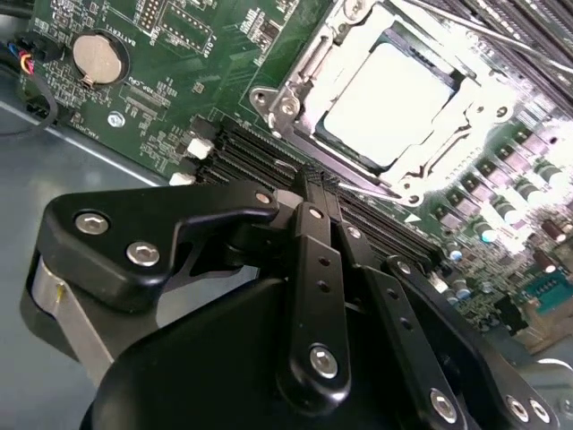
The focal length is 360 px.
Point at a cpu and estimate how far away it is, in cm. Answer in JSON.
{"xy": [389, 102], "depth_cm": 15.1}
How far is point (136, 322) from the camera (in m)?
0.070
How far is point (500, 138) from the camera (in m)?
0.166
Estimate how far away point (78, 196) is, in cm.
7.8
